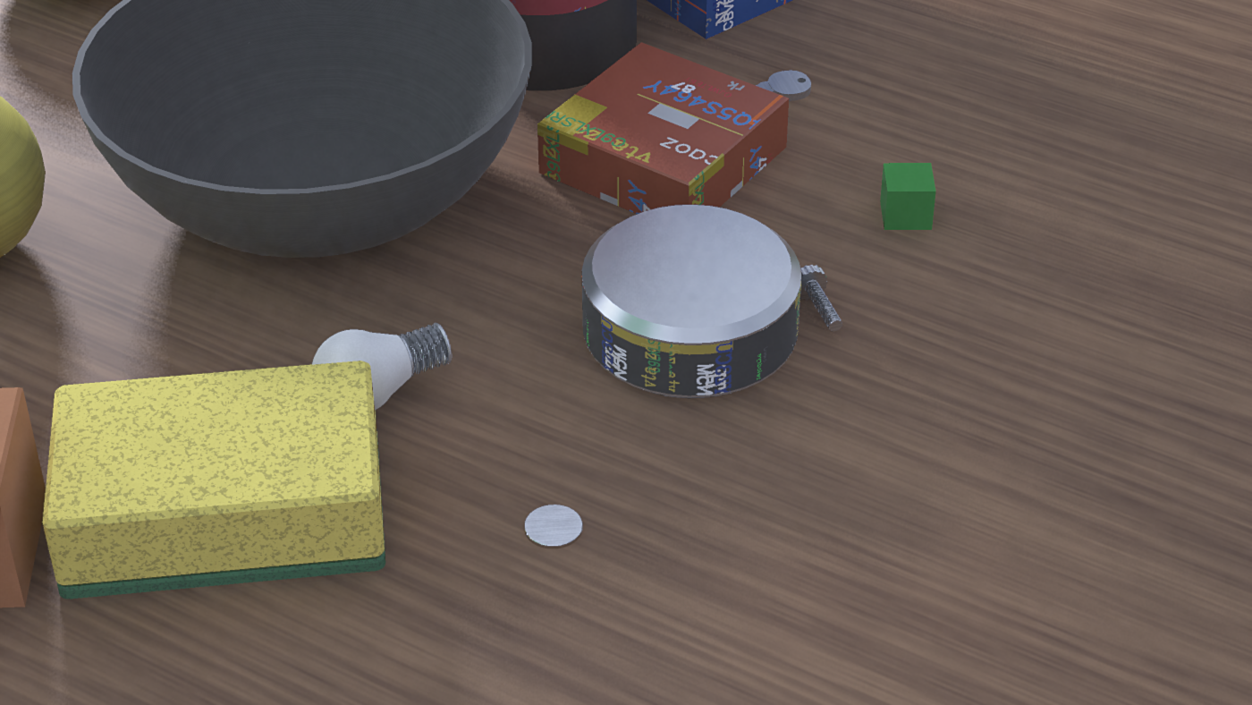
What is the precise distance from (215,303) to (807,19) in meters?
0.328

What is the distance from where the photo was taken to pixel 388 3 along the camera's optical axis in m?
1.015

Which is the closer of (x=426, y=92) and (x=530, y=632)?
(x=530, y=632)

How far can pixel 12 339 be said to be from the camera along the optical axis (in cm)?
91.0

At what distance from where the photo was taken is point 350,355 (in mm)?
855

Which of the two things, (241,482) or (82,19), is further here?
(82,19)

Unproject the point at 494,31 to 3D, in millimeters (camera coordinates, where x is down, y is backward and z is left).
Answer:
(-137, -982, 56)

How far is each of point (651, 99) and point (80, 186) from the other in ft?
0.813

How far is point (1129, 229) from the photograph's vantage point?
0.963 m

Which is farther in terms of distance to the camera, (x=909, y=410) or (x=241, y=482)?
(x=909, y=410)

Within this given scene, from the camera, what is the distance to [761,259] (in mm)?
892

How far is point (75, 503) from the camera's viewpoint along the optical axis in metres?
0.786

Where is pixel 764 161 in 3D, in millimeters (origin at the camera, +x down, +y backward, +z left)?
(-82, -994, -60)

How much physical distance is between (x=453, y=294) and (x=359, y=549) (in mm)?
159

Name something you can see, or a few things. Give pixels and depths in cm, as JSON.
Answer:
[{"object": "bolt", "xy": [816, 293], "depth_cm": 91.6}, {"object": "box", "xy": [662, 133], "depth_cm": 97.0}]

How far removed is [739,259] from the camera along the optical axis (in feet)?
2.924

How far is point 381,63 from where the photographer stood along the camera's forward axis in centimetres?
101.8

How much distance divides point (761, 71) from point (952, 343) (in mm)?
205
